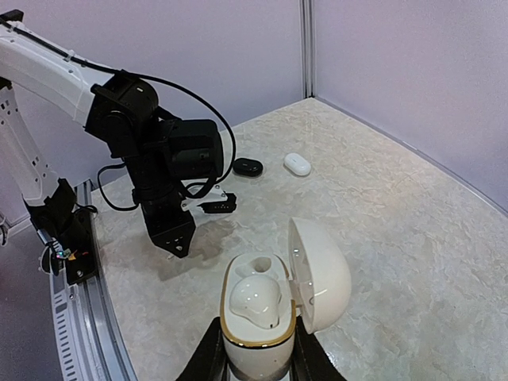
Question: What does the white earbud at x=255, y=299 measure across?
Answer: About 14 mm

